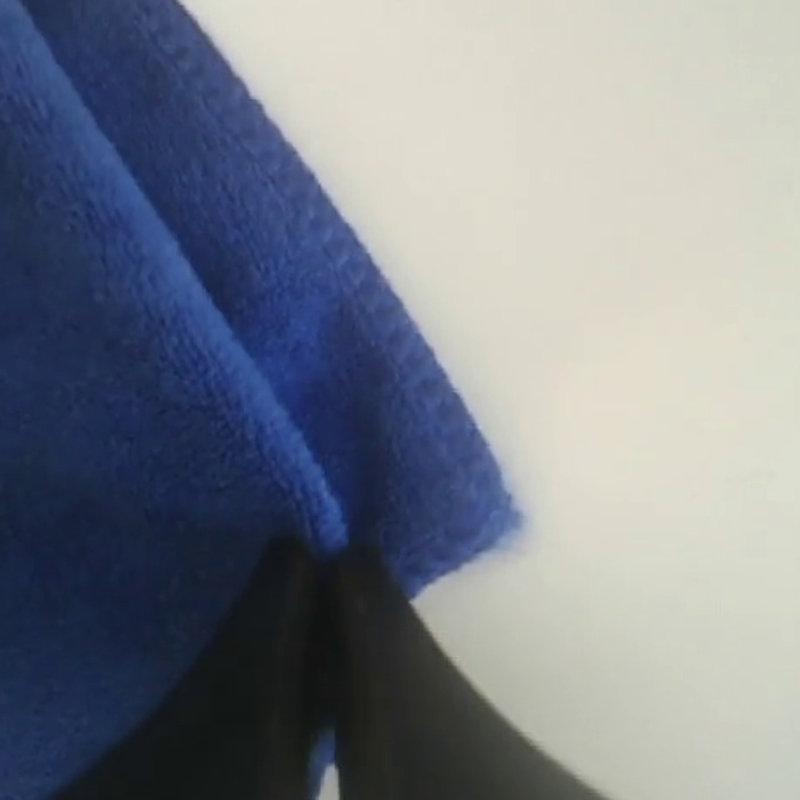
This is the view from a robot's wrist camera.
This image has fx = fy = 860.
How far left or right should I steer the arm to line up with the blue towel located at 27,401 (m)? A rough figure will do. Left 0.04 m
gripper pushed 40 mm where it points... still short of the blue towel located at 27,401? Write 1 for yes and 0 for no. 0
